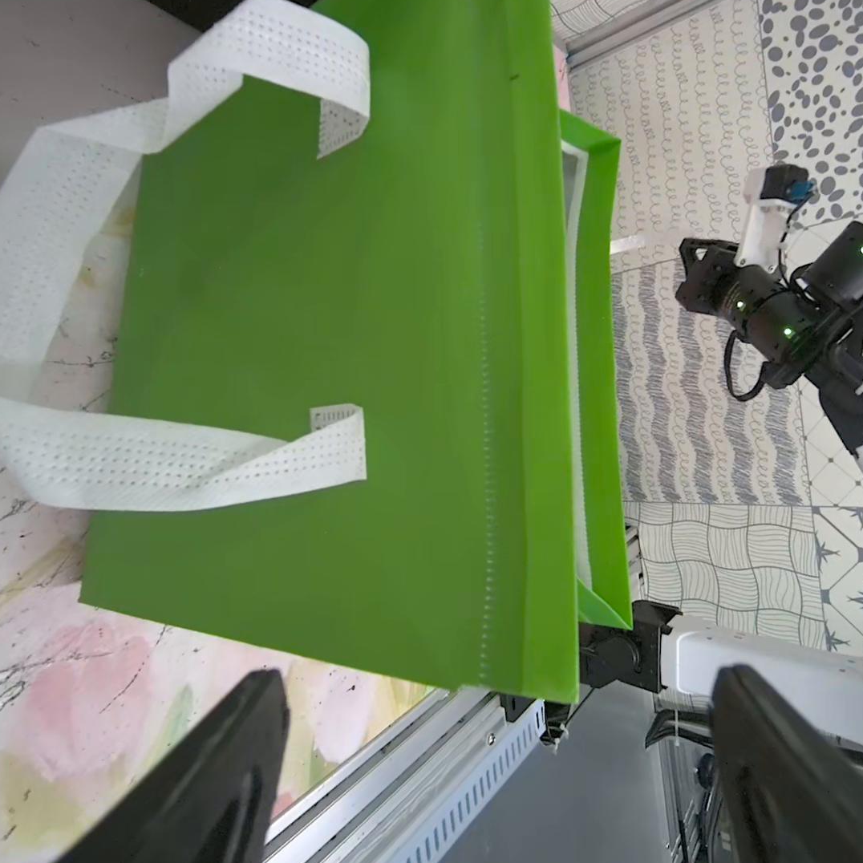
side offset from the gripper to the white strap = left: 111 mm
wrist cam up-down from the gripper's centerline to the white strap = up: 7 mm
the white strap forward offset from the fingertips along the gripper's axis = 60 mm
